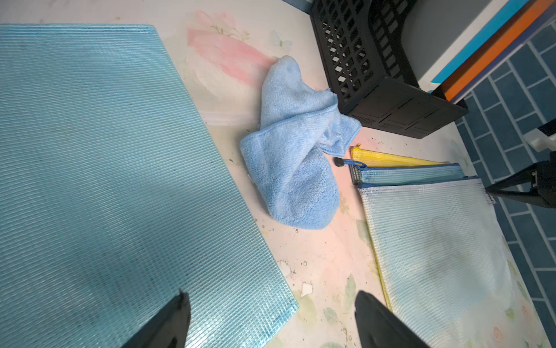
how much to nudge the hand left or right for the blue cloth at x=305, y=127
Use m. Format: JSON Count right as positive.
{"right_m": 0.035}
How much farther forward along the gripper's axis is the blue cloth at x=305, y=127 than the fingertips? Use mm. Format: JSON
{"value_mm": 144}
